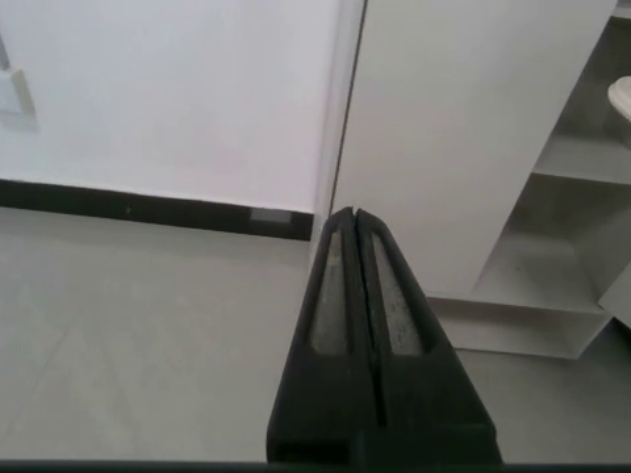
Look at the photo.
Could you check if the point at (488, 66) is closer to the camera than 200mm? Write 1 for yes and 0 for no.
0
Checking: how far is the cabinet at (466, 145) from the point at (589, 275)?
377mm
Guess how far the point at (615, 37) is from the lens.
598mm
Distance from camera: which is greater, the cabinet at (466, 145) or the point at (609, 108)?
the point at (609, 108)
